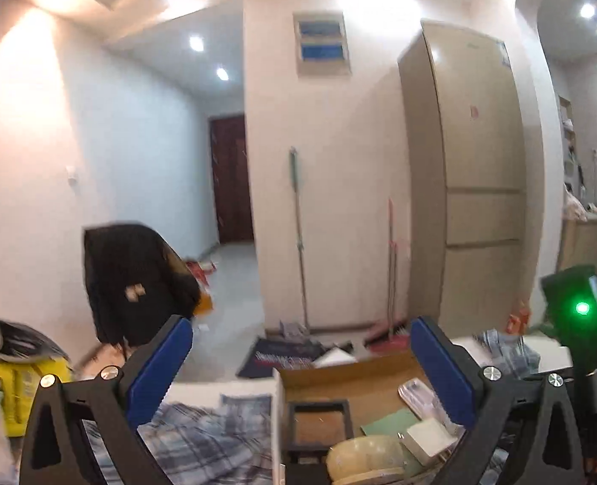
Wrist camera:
Depth estimate for pixel (282, 299), please. 1.65 metres
Does pixel (251, 460) appear closer to the camera than pixel (213, 183) in this picture? Write 1 for yes and 0 for no. 1
Tell me which of pixel (77, 242) and pixel (111, 238) is more distant from the lens. pixel (77, 242)
In terms of distance from the camera, does pixel (323, 344) exceed pixel (212, 221)? Write 1 for yes and 0 for no. 0
